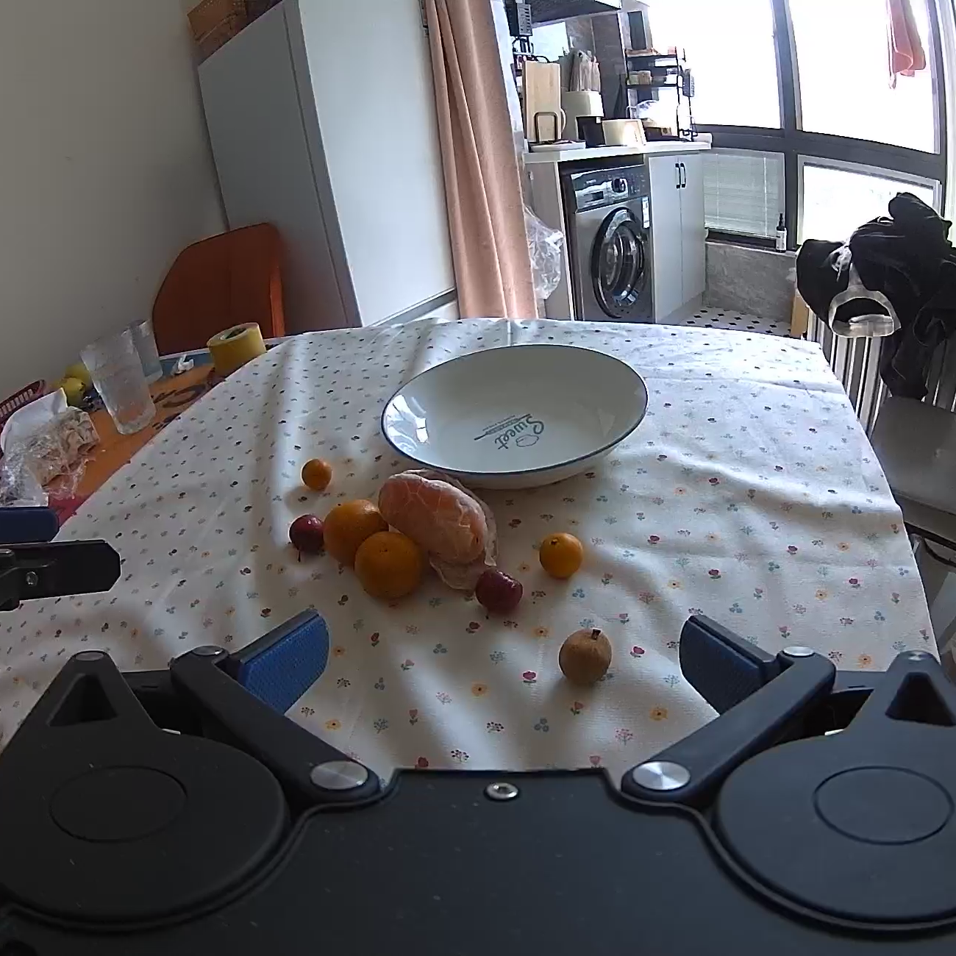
Could you tell me whether the brown fruit would fit into a gap 5 cm wide?
Yep

Which of the brown fruit or the tablecloth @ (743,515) is the shorter distance from the camera? Reply in plain English.
In this photo, of the brown fruit and the tablecloth, the one closer to the camera is the brown fruit.

Can you estimate how far the tablecloth is from the brown fruit @ (585,657)? Reply in plain English.
In the real scene, the brown fruit and the tablecloth are separated by 16.1 cm, point to point.

